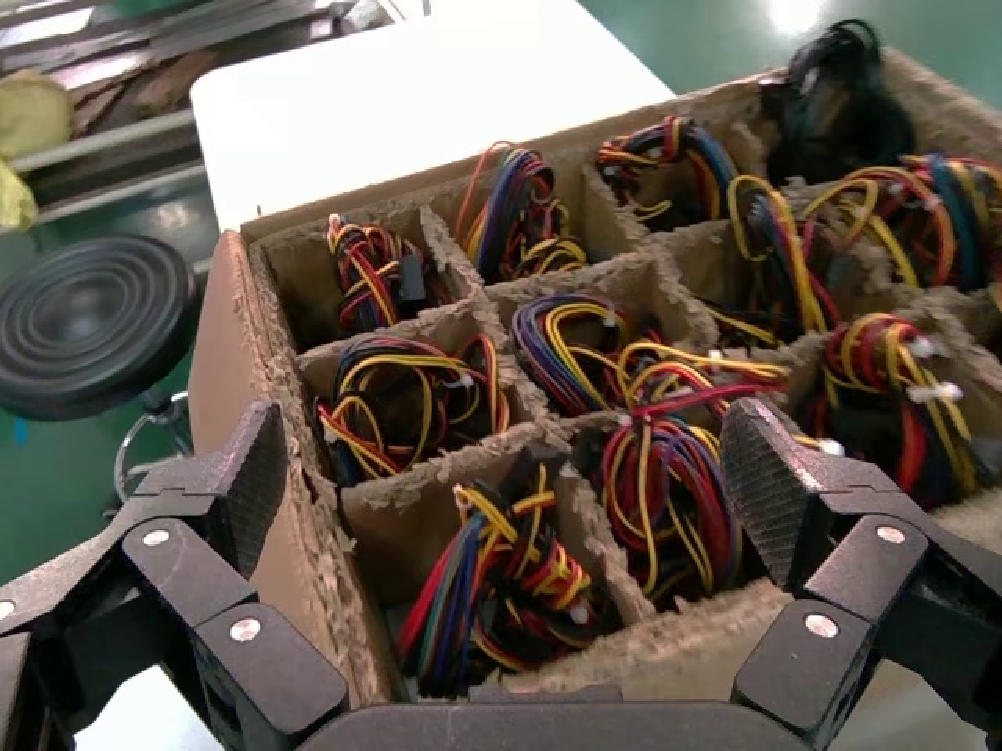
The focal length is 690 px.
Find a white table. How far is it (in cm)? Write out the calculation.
Location: (412, 94)
Edge pixels: (202, 155), (612, 34)
Apparent size = √((612 − 202)² + (155 − 34)²) = 427 px
Physical size ≈ 58.1 cm
Depth = focal length × physical size / apparent size = 690 × 58.1 / 427 = 93.9 cm
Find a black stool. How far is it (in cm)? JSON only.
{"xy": [82, 323], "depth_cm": 97.6}
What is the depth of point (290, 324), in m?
0.369
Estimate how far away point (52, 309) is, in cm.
99.4
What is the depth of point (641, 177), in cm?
37.2
